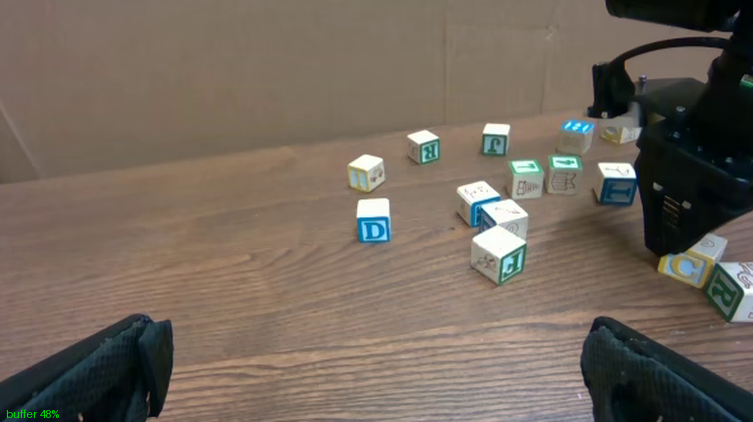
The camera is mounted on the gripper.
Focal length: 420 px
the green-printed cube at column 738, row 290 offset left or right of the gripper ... right by 24.6 centimeters
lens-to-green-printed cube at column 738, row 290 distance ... 26.8 centimeters
